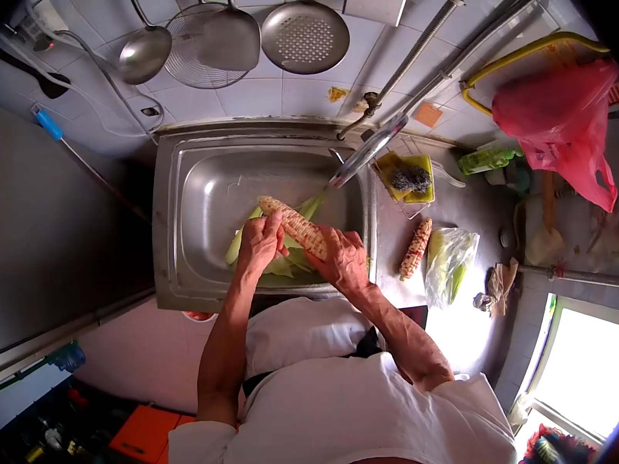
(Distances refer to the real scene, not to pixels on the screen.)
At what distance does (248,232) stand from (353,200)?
455mm

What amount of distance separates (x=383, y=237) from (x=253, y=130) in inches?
18.94

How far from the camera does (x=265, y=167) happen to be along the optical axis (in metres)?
0.771

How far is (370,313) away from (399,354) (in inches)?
4.23

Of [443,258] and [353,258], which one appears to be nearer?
[353,258]

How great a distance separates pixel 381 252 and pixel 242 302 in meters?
0.438

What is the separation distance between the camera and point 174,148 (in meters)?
0.599

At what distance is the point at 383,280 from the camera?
67.2 centimetres

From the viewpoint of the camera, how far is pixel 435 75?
13.56 inches

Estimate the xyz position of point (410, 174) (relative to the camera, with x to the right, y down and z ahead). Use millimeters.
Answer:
(223, -127, 481)

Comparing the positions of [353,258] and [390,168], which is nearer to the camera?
[353,258]

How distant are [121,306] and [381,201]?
96.0 cm

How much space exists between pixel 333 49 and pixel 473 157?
0.636 meters

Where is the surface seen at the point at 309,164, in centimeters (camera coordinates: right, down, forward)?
(0.2, -22.7, 77.6)

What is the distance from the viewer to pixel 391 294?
2.228ft

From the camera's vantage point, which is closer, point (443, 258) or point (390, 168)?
point (390, 168)

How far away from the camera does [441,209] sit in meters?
0.703

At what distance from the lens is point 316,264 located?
0.466 m

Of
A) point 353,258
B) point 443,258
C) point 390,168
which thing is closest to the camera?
point 353,258

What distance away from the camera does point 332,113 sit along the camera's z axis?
585 mm

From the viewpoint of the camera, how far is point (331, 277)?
0.441 m

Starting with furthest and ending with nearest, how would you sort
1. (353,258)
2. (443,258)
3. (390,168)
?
1. (443,258)
2. (390,168)
3. (353,258)

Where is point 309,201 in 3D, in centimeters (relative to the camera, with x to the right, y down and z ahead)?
(0.1, -9.9, 77.4)
